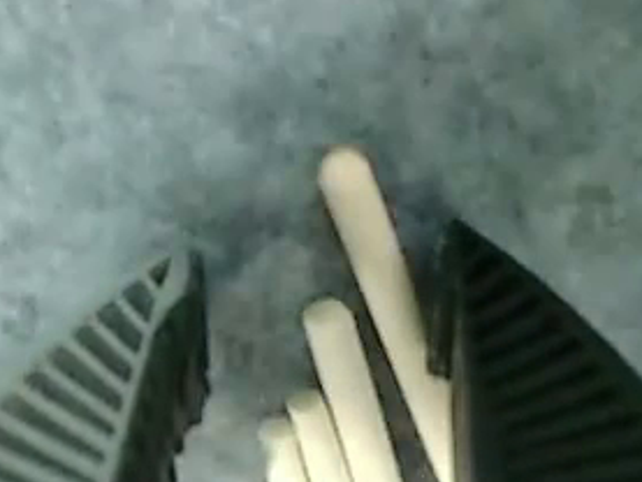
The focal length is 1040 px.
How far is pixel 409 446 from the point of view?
13.2 cm

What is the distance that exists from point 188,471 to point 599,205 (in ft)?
0.195

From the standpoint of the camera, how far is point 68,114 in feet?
0.365

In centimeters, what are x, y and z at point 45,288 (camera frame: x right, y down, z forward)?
(-3.1, 0.5, 12.0)

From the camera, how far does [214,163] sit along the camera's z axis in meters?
0.115

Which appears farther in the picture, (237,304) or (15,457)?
(237,304)

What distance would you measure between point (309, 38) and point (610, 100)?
3.4 cm

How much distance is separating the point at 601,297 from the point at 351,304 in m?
0.030

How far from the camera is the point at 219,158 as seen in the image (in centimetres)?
11.4

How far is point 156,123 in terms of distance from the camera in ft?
0.368

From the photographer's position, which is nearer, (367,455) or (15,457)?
(15,457)

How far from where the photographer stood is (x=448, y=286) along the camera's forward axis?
0.369 ft

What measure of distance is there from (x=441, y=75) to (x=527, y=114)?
1.1 centimetres

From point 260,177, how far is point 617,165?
40 mm

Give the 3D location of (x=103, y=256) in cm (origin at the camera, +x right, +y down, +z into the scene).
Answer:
(-2.5, 0.2, 11.9)

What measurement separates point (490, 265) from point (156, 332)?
0.036 meters

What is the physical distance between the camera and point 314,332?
0.122 meters

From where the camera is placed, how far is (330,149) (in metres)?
0.115

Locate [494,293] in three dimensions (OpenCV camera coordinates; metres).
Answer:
(0.018, 0.005, 0.110)

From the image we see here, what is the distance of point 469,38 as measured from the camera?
110 mm
